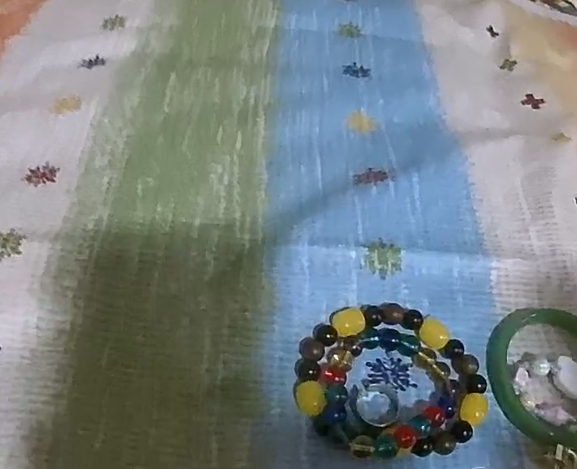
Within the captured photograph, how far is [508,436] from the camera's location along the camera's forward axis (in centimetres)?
19.2

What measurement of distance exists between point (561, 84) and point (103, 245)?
399mm

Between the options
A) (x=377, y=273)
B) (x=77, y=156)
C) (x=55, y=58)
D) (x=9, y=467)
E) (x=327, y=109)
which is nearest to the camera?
(x=9, y=467)

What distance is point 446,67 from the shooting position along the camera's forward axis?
0.375 meters

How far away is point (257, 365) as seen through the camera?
20.5cm

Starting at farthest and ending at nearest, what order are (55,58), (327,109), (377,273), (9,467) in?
(55,58), (327,109), (377,273), (9,467)

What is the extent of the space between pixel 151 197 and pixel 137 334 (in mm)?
80

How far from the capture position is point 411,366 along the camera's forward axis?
210 mm

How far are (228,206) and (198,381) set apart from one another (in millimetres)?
97

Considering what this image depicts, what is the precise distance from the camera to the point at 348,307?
0.227 metres

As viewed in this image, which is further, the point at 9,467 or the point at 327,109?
the point at 327,109

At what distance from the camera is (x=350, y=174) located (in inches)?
11.15

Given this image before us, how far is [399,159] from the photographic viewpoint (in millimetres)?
295

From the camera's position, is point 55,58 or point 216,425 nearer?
point 216,425

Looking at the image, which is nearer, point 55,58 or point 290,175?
point 290,175

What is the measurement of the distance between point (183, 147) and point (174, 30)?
0.146 meters

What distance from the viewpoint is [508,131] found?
32.9 cm

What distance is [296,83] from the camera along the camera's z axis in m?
0.336

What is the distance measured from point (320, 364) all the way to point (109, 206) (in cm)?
13.7

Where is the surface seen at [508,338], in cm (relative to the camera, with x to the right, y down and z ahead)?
(10.7, 4.7, 22.2)

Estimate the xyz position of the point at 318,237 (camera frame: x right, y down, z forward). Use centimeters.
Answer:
(1.5, 0.2, 24.9)

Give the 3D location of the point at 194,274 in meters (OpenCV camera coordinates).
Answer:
(-0.044, 0.018, 0.231)

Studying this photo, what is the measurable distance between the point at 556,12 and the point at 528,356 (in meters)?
0.519
